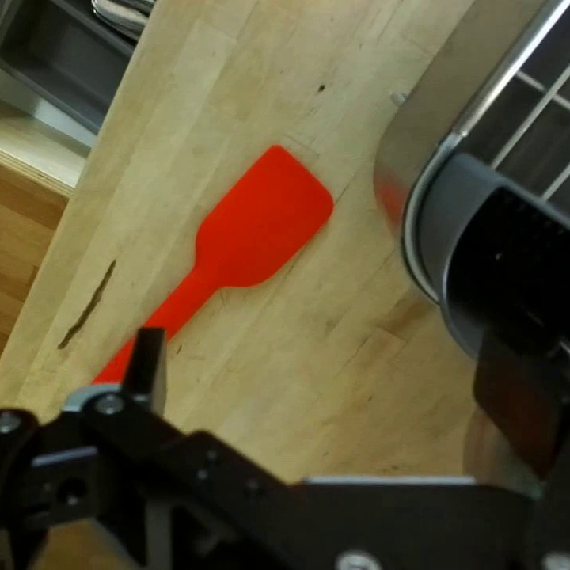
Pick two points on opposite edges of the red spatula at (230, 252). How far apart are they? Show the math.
True size ~ 5.2 cm
Edges: (201, 225), (263, 281)
Size in the image = sqrt((263 - 201)**2 + (281 - 225)**2) = 84 px
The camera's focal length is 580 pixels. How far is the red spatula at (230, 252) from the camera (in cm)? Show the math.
Depth = focal length * true size / size in the image = 580 * 5.2 / 84 = 35.9 cm
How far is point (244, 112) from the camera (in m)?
0.314
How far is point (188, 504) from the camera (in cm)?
8.6
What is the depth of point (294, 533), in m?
0.074
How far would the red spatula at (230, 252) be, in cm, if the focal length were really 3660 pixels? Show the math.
Depth = focal length * true size / size in the image = 3660 * 5.2 / 84 = 226.6 cm
